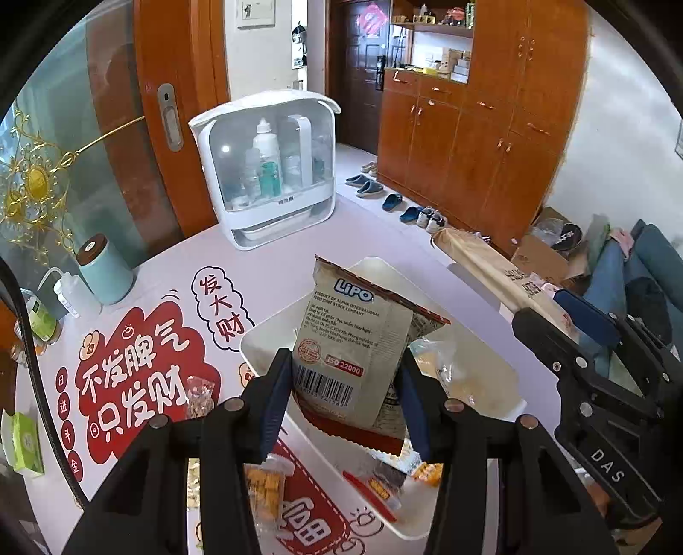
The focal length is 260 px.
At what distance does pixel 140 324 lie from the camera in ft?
1.304

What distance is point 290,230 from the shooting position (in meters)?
0.550

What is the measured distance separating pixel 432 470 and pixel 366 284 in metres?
0.268

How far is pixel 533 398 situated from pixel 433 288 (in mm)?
277

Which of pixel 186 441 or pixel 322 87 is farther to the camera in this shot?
pixel 322 87

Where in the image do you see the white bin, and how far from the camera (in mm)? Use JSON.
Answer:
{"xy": [265, 337], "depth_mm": 317}

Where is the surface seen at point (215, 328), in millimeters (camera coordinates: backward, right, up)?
(-405, -209, -66)

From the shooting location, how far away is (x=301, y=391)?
109mm

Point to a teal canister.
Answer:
(105, 273)

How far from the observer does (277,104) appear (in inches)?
14.17

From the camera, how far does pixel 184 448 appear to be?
62 millimetres

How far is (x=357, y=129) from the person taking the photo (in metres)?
2.627

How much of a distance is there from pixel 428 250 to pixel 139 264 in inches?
61.10

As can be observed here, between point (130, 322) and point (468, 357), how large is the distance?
59.8 cm

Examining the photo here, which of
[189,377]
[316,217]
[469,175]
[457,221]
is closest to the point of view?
[189,377]

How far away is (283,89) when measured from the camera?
37.9cm

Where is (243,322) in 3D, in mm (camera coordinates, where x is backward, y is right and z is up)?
(-416, -160, -54)

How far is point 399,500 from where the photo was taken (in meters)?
0.216

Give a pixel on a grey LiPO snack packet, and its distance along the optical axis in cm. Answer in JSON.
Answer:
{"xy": [359, 346], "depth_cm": 10.6}

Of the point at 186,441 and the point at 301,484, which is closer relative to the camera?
the point at 186,441
